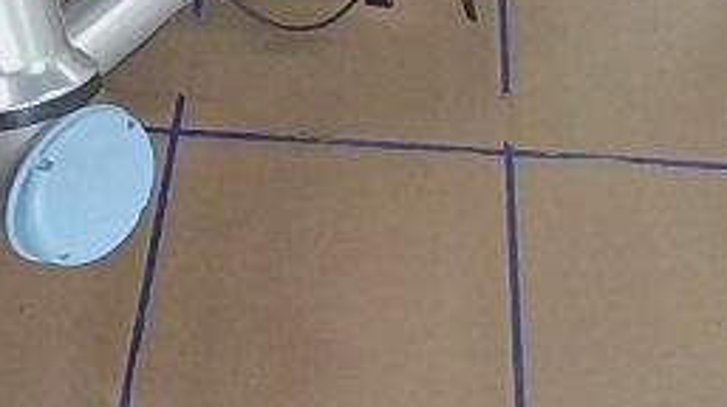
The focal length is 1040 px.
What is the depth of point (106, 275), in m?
1.148
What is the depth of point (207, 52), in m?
1.333
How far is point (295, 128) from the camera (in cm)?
125.9
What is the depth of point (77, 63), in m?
0.726
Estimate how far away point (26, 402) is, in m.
1.058
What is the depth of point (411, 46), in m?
1.338
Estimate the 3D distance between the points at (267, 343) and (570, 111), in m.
0.476
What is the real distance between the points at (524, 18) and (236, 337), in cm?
58.3
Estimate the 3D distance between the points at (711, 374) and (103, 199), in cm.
68.4
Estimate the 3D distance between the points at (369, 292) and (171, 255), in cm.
22.3
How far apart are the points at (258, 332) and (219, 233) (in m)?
0.132
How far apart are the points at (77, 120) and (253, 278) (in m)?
0.471
